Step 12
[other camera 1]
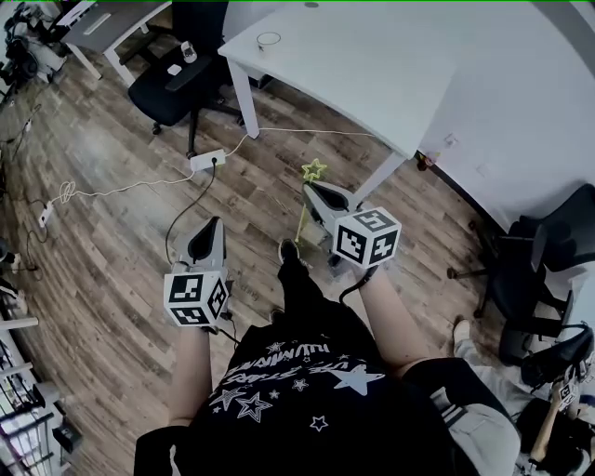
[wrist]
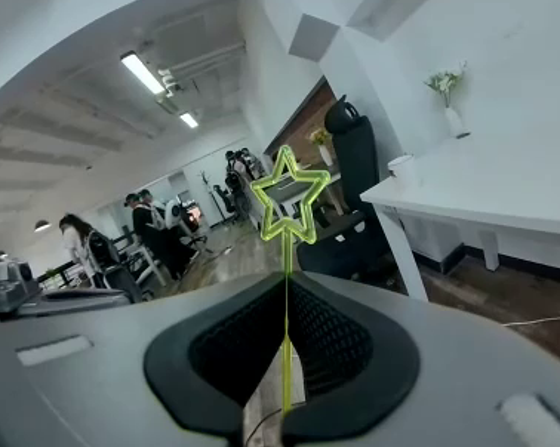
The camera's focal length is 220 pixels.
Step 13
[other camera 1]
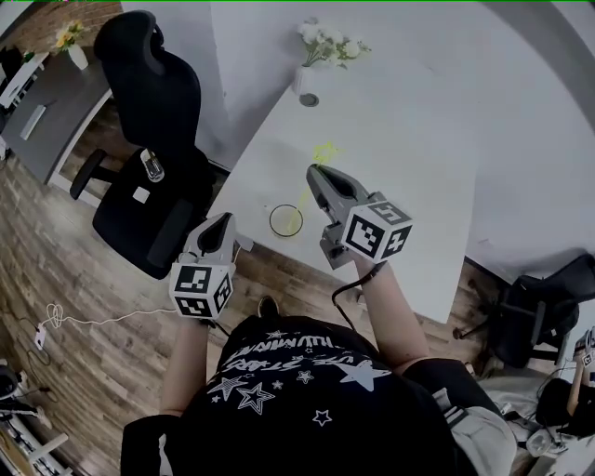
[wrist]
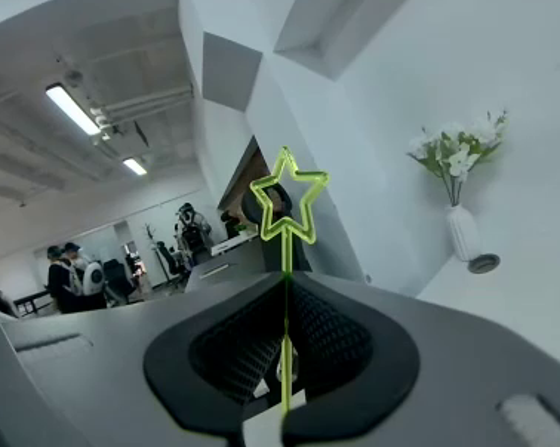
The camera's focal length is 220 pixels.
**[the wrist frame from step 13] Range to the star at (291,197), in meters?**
0.76 m.

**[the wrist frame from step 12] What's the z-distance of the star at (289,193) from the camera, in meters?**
1.63 m.

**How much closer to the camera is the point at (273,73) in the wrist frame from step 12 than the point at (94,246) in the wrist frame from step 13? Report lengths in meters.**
1.99 m.

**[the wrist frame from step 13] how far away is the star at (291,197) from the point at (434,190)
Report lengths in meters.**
0.44 m.

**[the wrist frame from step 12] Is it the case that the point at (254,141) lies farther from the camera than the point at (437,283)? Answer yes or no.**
Yes.

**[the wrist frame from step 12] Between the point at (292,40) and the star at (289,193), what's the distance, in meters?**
1.03 m.

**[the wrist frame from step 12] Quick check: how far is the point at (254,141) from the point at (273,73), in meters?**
2.65 m.

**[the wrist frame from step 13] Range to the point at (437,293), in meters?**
0.39 m.

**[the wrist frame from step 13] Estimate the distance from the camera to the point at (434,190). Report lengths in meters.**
0.48 m.

